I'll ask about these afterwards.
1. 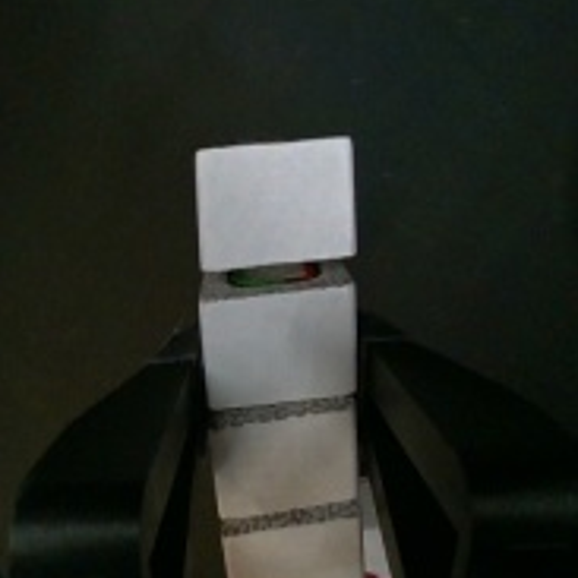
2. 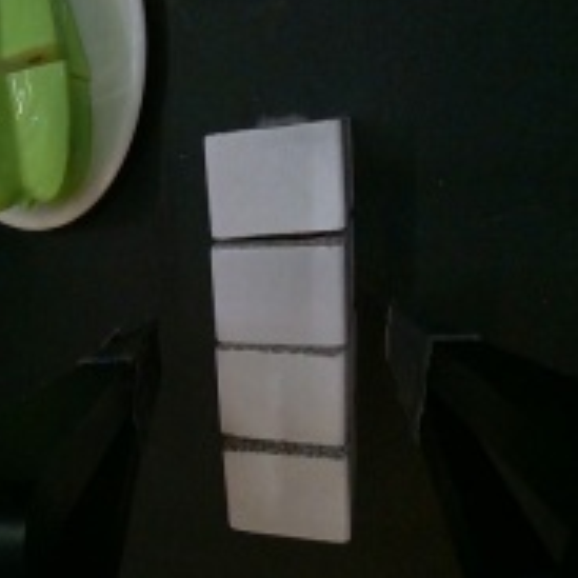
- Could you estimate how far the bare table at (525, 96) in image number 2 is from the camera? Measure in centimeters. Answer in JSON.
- {"estimate_cm": 14.4}
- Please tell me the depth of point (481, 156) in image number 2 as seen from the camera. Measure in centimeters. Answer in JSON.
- {"estimate_cm": 15.0}
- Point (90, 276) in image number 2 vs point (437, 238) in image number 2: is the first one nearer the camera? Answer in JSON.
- {"estimate": false}
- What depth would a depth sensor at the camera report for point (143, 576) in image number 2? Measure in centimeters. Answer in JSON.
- {"estimate_cm": 20.9}
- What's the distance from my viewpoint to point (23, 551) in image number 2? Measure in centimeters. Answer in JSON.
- {"estimate_cm": 6.7}
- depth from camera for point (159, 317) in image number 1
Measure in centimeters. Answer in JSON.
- {"estimate_cm": 22.8}
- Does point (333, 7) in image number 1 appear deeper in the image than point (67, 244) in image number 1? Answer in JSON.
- {"estimate": false}
